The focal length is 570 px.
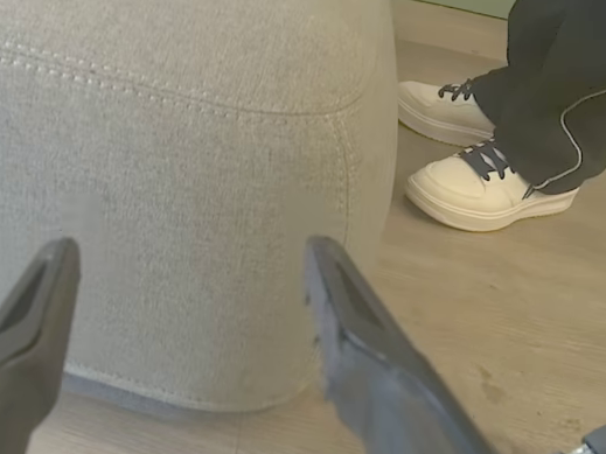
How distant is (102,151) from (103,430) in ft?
0.993

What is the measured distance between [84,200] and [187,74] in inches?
3.42

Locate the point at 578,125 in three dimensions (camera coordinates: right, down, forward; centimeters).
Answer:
(34.0, -12.9, 76.9)

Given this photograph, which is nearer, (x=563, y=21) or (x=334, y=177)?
(x=334, y=177)

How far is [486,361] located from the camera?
0.674 meters

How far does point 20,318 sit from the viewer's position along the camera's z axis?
0.081 m

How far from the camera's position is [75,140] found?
0.278m

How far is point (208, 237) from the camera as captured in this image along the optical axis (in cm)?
30.3

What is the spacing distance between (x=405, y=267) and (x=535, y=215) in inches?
10.21

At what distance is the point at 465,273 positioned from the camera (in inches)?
30.60

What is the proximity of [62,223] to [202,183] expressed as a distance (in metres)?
0.084

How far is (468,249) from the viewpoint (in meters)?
0.817

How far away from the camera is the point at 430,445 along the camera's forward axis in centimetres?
7.0

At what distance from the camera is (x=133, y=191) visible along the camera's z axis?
290 millimetres

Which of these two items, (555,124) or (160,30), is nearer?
(160,30)

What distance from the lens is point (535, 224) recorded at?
2.939 feet

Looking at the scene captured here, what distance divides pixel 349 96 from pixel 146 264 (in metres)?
0.147

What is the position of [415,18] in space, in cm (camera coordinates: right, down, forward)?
(26.6, -50.7, 141.6)

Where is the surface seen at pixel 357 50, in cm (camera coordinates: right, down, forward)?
(3.2, -10.6, 34.9)

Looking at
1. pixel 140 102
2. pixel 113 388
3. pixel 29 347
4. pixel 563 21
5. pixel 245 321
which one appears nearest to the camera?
pixel 29 347

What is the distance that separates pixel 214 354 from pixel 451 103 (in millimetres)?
734

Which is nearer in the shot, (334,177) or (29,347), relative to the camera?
(29,347)

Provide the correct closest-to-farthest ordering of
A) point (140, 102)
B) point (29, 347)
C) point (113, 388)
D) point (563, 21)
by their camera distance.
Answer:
point (29, 347), point (140, 102), point (113, 388), point (563, 21)
